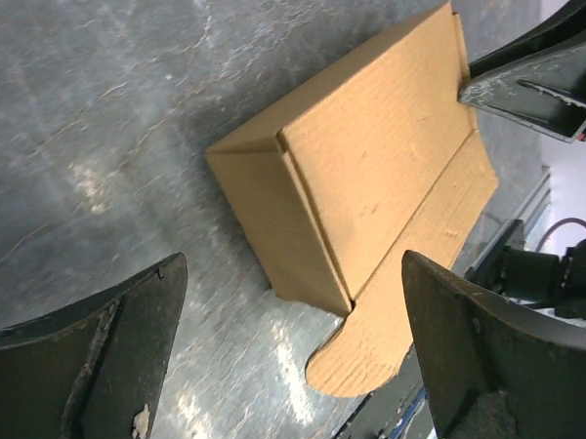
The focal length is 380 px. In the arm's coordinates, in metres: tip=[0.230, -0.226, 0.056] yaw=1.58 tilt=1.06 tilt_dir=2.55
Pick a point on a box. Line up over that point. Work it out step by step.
Box: pixel (364, 167)
Where the gripper would land: (216, 247)
Gap right in the picture ≈ 0.044 m
Gap up in the picture ≈ 0.039 m
Picture right, in the arm's axes = (cos(yaw), sin(yaw)) = (cos(1.58), sin(1.58)) = (-0.009, 1.000)
Picture up, in the arm's axes = (-sin(yaw), cos(yaw)) = (-1.000, -0.009)
Move = gap right · picture right + gap up · picture up = 0.044 · (-0.009, 1.000) + 0.039 · (-1.000, -0.009) = (-0.039, 0.044) m
Target = tip + move = (0.230, -0.226) + (-0.039, 0.044) = (0.191, -0.182) m
Distance to move = √((-0.039)² + 0.044²) = 0.059 m
Lined up already (within 0.02 m)? 0.059 ≥ 0.02, so no
